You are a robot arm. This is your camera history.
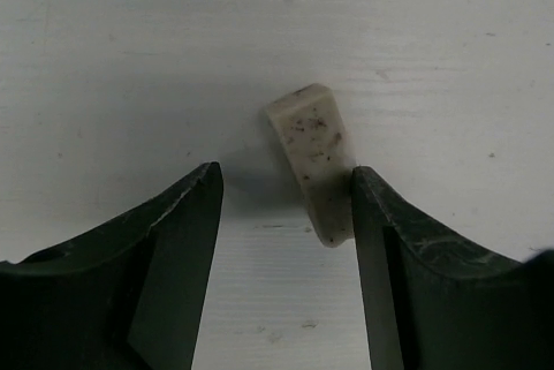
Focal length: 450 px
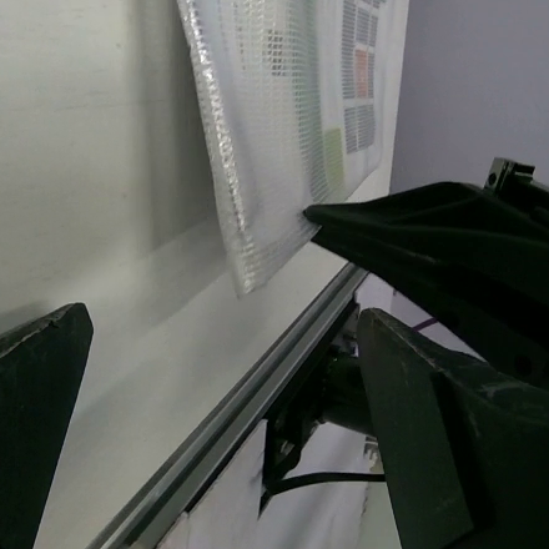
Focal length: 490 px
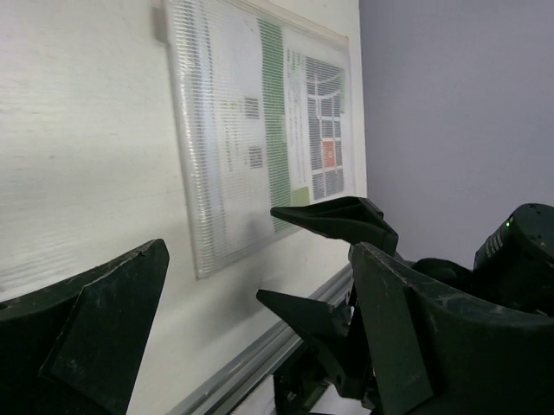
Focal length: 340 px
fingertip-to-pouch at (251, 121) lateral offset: Left 0.014 m.
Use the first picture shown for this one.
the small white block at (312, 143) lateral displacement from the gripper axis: Right 0.009 m.
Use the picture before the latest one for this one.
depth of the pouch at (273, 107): 0.245 m.
